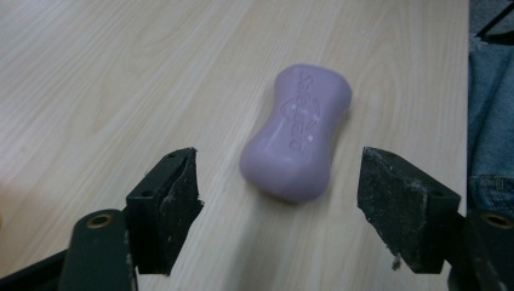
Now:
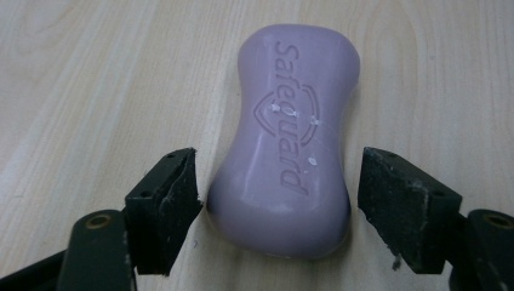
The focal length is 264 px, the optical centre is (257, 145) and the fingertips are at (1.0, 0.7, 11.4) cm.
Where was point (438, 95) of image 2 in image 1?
[404, 128]
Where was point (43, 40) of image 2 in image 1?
[148, 51]
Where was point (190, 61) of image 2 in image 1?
[242, 78]
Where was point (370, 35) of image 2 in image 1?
[365, 84]
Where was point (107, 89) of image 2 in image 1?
[183, 86]
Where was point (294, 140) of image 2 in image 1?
[301, 126]
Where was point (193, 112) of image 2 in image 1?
[238, 110]
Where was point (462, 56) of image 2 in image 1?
[425, 107]
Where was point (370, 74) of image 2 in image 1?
[360, 108]
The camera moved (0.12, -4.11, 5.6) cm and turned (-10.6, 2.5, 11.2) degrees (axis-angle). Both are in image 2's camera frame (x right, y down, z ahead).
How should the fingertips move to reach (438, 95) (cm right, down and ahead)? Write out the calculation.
Same point in image 1: (404, 128)
Lens distortion: small
Without the rotation = (404, 128) rotated by (10.6, -2.5, -11.2) degrees = (384, 51)
Disparity in x = 384 - 438 = -54 px
Pixels from centre = 384 - 257 = 127 px
Depth = (focal length × move right - pixels from centre × move ahead) / disparity = (264 × 0.12 - 127 × 5.6) / (-54) = (31.68 - 711.2) / (-54) = -679.52 / (-54) = 12.6 cm
Right of the camera = (x - centre x) × depth / focal length = (438 - 257) × 12.6 / 264 = 8.6 cm
Down from the camera = (y - centre y) × depth / focal length = (95 - 145) × 12.6 / 264 = -2.4 cm
Offset = (right, down, depth) - fingertips = (8.6, -2.4, 12.6) - (1.0, 0.7, 11.4) = (7.6, -3.1, 1.2) cm
Between the fingers? no
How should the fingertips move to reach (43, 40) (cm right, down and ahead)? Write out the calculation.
Same point in image 1: (148, 51)
Lens distortion: small
Without the rotation = (148, 51) rotated by (10.6, -2.5, -11.2) degrees = (102, 17)
Disparity in x = 102 - 43 = 59 px
Pixels from centre = 102 - 257 = -155 px
Depth = (focal length × move right - pixels from centre × move ahead) / disparity = (264 × 0.12 - (-155) × 5.6) / 59 = (31.68 - (-868)) / 59 = 899.68 / 59 = 15.2 cm
Right of the camera = (x - centre x) × depth / focal length = (43 - 257) × 15.2 / 264 = -12.3 cm
Down from the camera = (y - centre y) × depth / focal length = (40 - 145) × 15.2 / 264 = -6.0 cm
Offset = (right, down, depth) - fingertips = (-12.3, -6.0, 15.2) - (1.0, 0.7, 11.4) = (-13.3, -6.7, 3.8) cm
Between the fingers? no
